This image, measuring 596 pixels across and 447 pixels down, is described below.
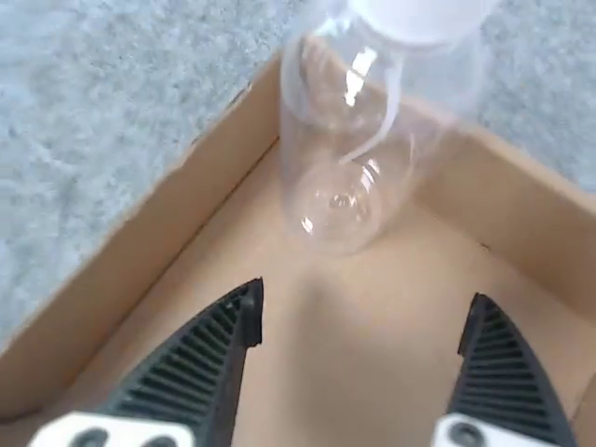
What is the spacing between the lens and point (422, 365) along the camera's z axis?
0.626 feet

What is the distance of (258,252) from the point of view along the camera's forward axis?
0.664 ft

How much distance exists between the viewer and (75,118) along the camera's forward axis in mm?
216

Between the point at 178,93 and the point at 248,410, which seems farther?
the point at 178,93

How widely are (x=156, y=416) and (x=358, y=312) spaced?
127 mm

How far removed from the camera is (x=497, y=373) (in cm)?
9.3

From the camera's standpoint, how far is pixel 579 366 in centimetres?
19.0

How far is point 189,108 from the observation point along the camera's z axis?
227 mm

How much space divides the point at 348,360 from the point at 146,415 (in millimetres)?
123

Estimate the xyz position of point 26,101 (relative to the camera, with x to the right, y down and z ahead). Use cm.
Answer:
(-14.4, -6.3, 21.6)

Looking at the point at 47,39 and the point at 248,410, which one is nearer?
the point at 248,410

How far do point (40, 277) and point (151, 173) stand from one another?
69mm

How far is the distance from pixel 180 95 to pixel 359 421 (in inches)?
7.37

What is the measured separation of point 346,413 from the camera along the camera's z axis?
0.18 m

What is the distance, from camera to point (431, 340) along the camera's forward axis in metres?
0.19

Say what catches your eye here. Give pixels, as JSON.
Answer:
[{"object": "cardboard box", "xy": [141, 252]}, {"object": "clear bottle", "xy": [342, 158]}]

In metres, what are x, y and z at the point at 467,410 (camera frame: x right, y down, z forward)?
(0.032, 0.037, 0.083)
